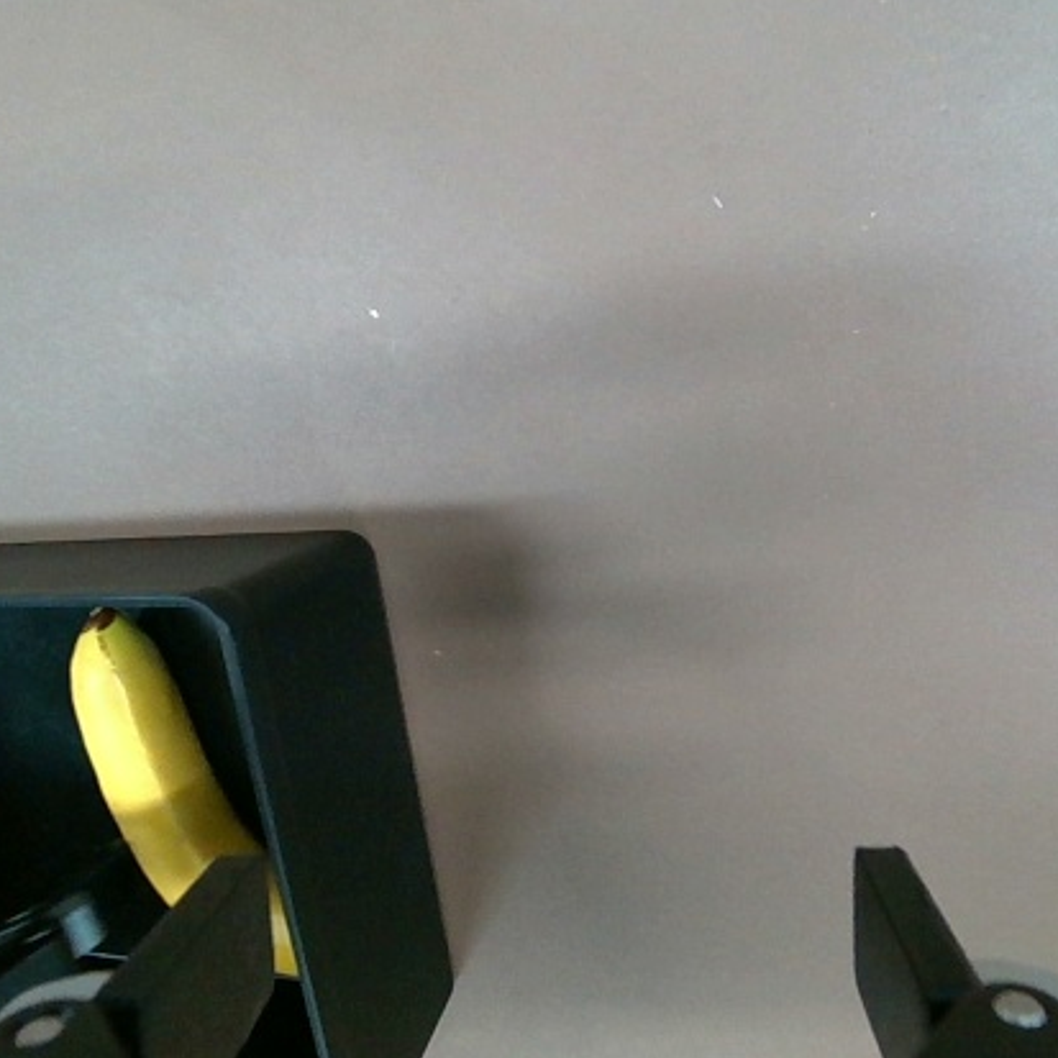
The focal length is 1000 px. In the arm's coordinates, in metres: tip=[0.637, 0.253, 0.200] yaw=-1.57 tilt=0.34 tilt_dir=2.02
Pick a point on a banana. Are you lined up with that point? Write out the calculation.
Banana: at (175, 818)
Spot straight below the gripper: (766, 537)
Offset right in the image ≈ -0.238 m
Offset up in the image ≈ -0.130 m
Image right, in the arm's axes = (cos(yaw), sin(yaw)) = (cos(-1.57), sin(-1.57)) = (0.001, -1.000)
Image up, in the arm's axes = (-sin(yaw), cos(yaw)) = (1.000, 0.001)
Move = offset right × image right + offset up × image up = -0.238 × (0.001, -1.000) + (-0.130) × (1.000, 0.001) = (-0.130, 0.238) m
Target = tip + move = (0.637, 0.253) + (-0.130, 0.238) = (0.507, 0.491) m
Distance to move = √((-0.130)² + 0.238²) = 0.271 m
Lined up (within 0.02 m)? 0.271 ≥ 0.02, so no
